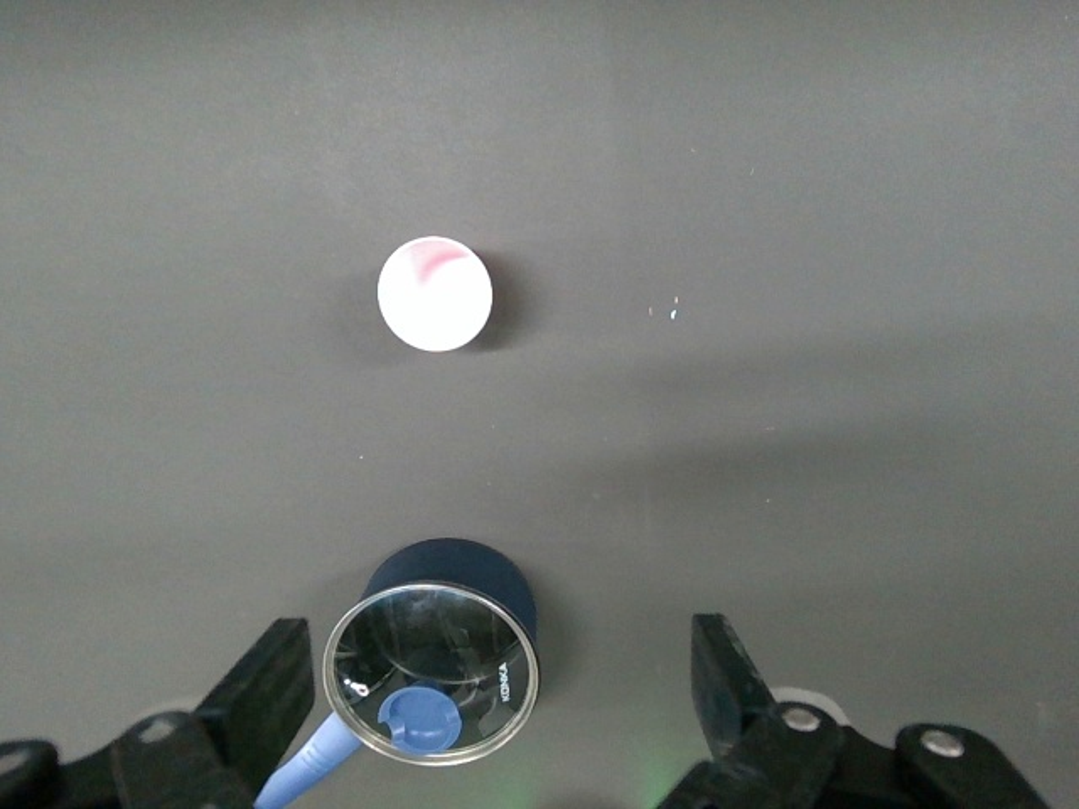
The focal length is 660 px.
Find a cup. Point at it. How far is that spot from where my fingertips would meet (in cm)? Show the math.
Where the fingertips would meet: pixel (503, 658), depth ≈ 16.4 cm
Cup: pixel (435, 295), depth ≈ 45.3 cm
Ahead = object depth − fingertip depth = 45.3 − 16.4 = 28.9 cm
Right of the fingertips ≈ -6.5 cm
Down from the fingertips ≈ -14.3 cm
Total distance = √(ahead² + right² + down²) = √(28.9² + (-6.5)² + (-14.3)²) = 32.9 cm
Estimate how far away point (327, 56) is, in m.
0.468
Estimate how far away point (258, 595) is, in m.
0.592
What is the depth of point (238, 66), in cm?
47.1
